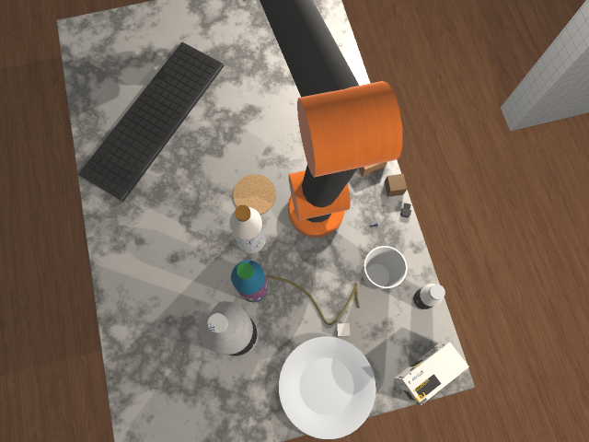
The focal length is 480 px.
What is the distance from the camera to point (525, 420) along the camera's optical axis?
5.837 feet

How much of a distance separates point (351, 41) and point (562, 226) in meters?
1.297

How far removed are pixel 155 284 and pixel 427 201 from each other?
1.299 metres

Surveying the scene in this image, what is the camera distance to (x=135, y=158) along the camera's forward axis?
1162 millimetres

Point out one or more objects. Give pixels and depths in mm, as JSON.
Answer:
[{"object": "cube", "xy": [395, 185], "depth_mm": 1118}, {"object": "bottle", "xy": [249, 281], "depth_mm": 918}]

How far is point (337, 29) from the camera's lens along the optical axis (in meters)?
1.288

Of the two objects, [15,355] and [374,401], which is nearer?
[374,401]

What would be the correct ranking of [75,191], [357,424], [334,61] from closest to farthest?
1. [334,61]
2. [357,424]
3. [75,191]

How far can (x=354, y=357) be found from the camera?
102.9cm

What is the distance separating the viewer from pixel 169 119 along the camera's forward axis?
119.0 centimetres

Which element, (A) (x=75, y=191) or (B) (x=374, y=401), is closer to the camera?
(B) (x=374, y=401)

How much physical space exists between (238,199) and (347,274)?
0.310 m

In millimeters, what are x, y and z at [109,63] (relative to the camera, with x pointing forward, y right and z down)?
(1255, -482, -410)

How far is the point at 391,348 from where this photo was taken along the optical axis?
105.0 cm

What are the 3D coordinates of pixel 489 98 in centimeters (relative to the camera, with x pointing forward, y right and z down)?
(216.7, 87.4, -54.7)

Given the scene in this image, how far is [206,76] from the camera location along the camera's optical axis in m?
1.225

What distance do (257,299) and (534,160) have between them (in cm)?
157.8

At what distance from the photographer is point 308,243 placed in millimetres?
1117
